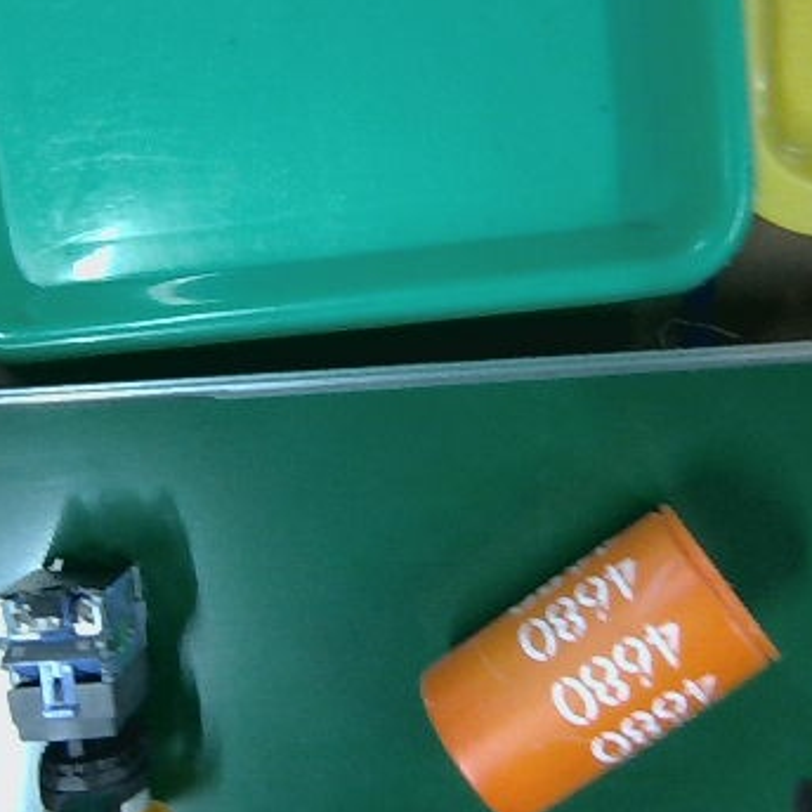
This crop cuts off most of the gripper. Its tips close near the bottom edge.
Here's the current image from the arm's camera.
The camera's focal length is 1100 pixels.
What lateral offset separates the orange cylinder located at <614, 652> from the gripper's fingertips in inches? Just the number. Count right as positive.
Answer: 1.8
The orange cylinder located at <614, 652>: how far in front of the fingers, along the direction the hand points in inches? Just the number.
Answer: 4.0
